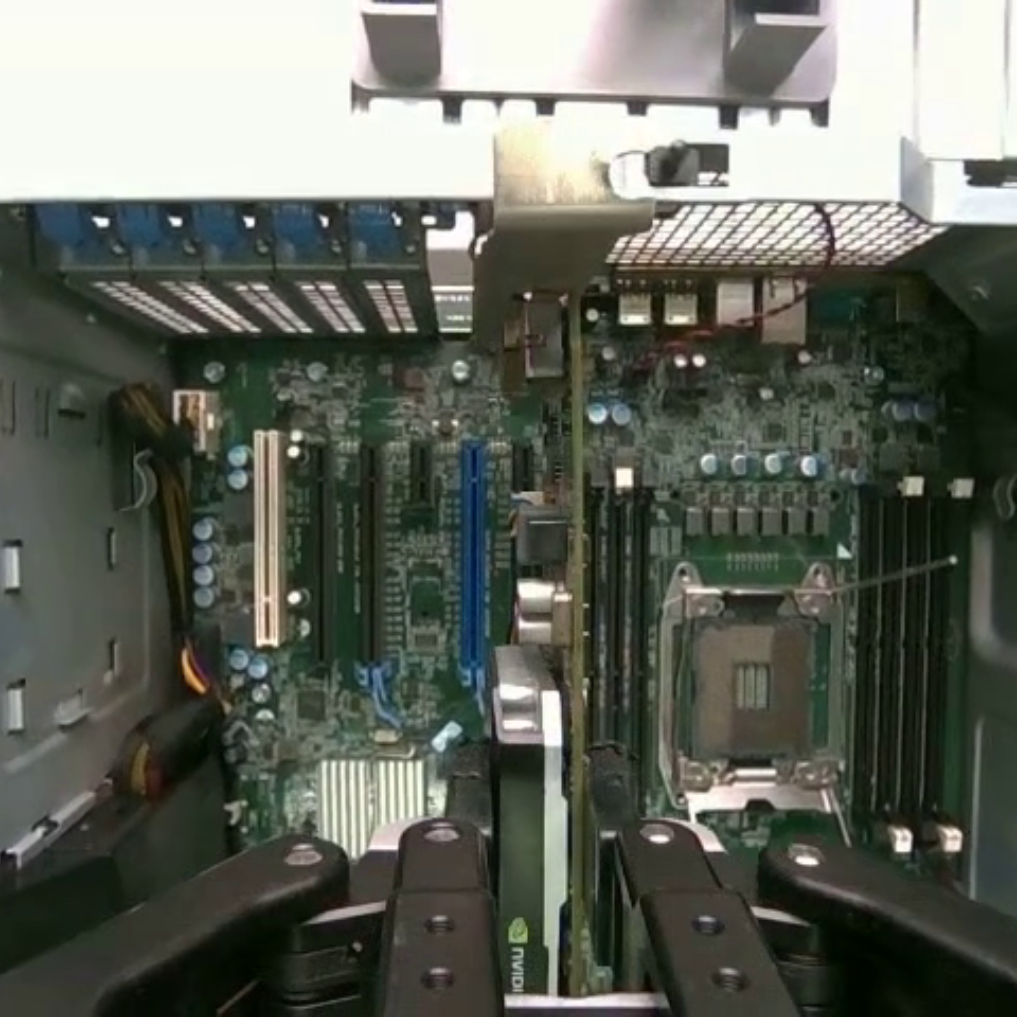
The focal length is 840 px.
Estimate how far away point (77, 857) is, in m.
0.227
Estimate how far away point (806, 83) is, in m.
0.353
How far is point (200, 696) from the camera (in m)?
0.294
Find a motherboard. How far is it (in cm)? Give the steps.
Pixel: (776, 496)
Opposite edges: (196, 573), (963, 562)
Apparent span = √((963 − 196)² + (573 − 562)²) = 767 px
Physical span ≈ 31.5 cm
Distance = focal length × physical span / apparent span = 840 × 31.5 / 767 = 34.5 cm
